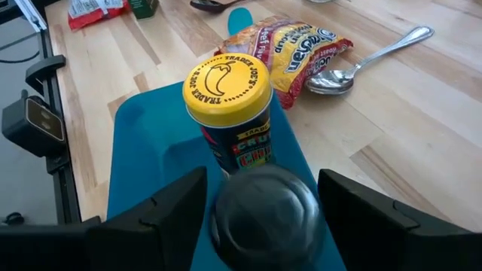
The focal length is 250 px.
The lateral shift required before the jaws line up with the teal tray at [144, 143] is 0.101 m to the left.
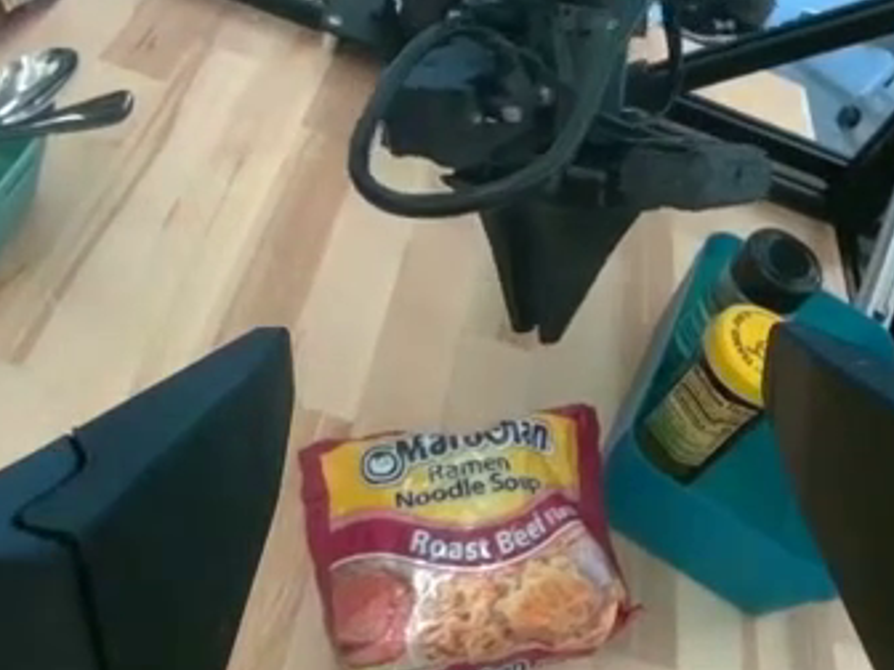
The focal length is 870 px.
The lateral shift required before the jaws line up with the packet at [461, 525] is 0.013 m to the left.
